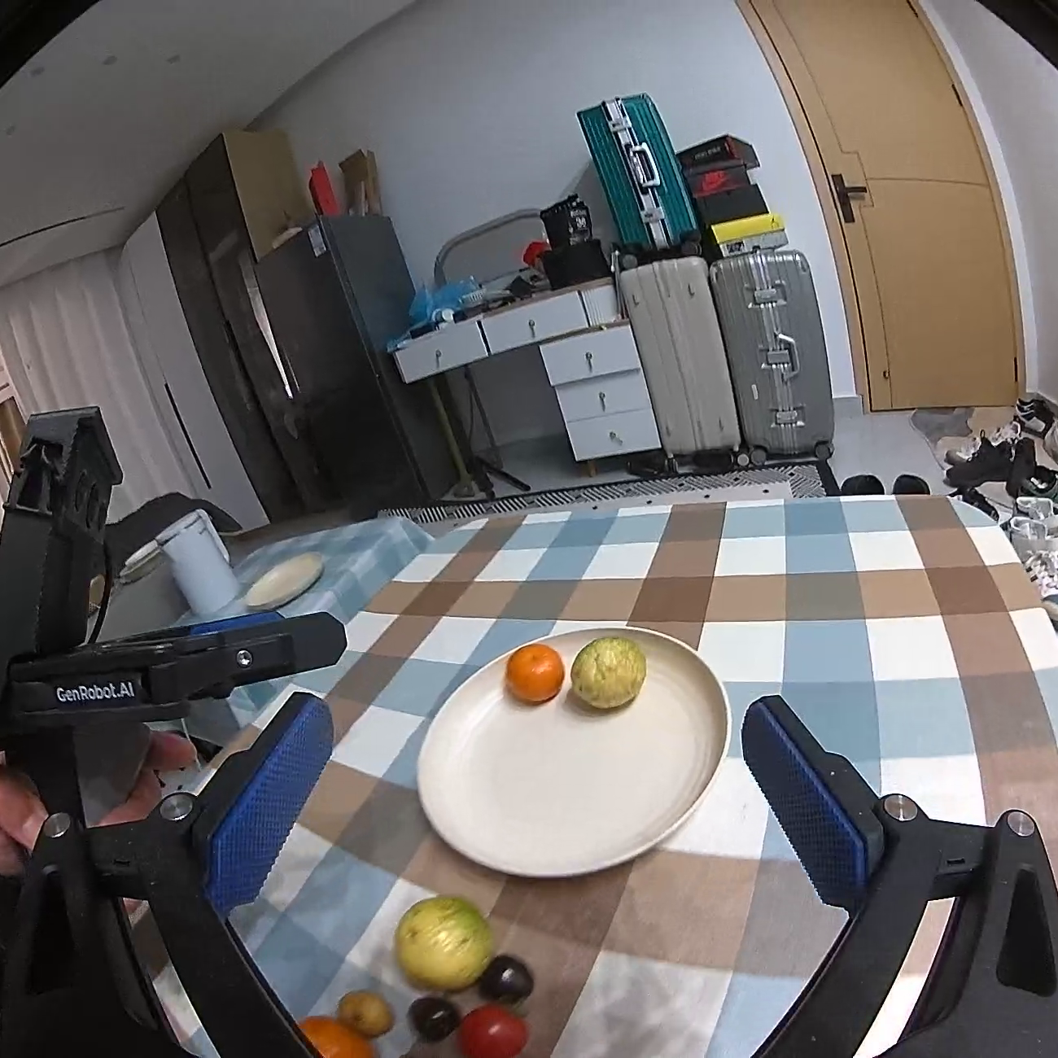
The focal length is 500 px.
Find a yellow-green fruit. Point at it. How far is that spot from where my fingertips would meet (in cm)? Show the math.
Where the fingertips would meet: at (541, 701), depth ≈ 12.9 cm
Yellow-green fruit: at (606, 677), depth ≈ 30.8 cm
Forward = object depth - fingertip depth = 30.8 - 12.9 = 17.9 cm
Right of the fingertips ≈ 4.3 cm
Down from the fingertips ≈ 3.5 cm
Distance = √(forward² + right² + down²) = √(17.9² + 4.3² + 3.5²) = 18.7 cm
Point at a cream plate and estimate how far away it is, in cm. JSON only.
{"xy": [295, 574], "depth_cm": 97.6}
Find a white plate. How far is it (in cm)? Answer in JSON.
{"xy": [561, 788], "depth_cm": 28.5}
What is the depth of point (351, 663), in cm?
48.1
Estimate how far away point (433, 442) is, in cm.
230.9
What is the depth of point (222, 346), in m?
2.323
